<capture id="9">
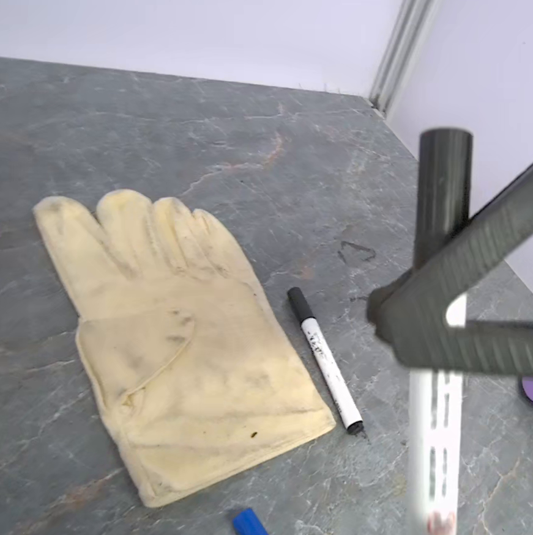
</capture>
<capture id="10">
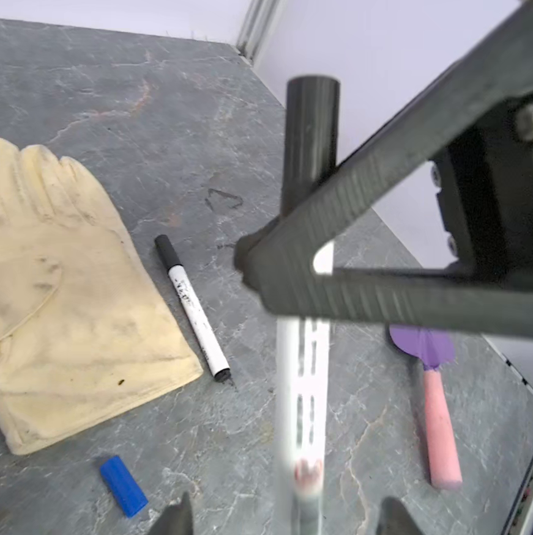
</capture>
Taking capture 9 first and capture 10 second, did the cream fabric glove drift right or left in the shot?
Left.
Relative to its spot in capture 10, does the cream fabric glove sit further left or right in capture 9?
Right.
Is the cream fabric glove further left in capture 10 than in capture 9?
Yes.
